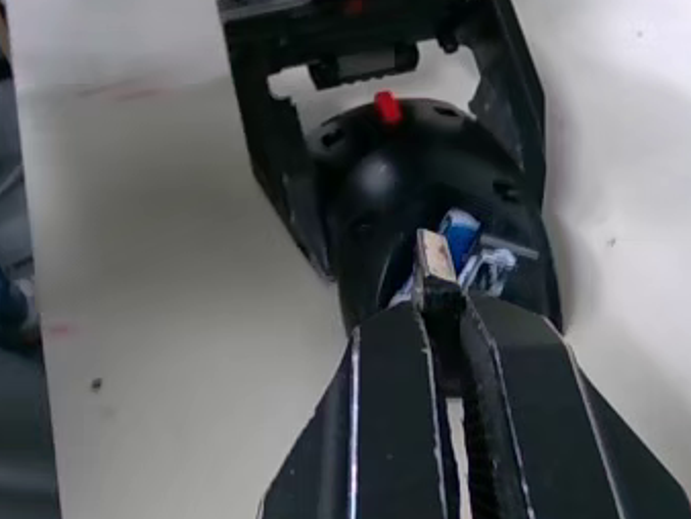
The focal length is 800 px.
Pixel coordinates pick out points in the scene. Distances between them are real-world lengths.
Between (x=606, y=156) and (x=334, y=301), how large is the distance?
0.334 ft

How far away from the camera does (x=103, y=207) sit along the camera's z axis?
268 mm

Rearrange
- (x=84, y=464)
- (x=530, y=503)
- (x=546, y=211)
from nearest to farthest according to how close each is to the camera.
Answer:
(x=530, y=503), (x=84, y=464), (x=546, y=211)

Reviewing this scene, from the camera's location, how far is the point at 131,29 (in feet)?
1.121

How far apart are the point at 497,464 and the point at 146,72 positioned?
0.281 metres

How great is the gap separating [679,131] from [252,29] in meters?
0.142

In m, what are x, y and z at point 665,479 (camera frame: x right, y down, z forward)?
(0.026, 0.018, 0.065)

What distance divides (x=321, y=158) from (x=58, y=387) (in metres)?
0.097

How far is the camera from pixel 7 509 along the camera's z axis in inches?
15.66

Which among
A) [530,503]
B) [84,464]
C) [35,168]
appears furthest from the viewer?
[35,168]

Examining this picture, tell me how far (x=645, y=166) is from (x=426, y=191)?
0.277 ft

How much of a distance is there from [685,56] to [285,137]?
0.521 feet

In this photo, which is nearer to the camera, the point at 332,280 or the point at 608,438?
the point at 608,438

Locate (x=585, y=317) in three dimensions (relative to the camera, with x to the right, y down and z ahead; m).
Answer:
(0.065, 0.016, 0.216)

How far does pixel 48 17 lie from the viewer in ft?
1.175

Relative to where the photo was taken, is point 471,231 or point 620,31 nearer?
point 471,231

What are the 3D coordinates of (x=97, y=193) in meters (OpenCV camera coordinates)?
(-0.084, -0.022, 0.273)

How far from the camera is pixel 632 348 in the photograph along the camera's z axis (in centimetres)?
20.8

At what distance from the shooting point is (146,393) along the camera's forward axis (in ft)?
0.705

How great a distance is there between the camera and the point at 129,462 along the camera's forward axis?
0.200m

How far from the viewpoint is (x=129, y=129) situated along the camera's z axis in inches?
11.57

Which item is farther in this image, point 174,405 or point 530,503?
point 174,405

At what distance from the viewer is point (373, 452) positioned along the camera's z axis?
0.066m
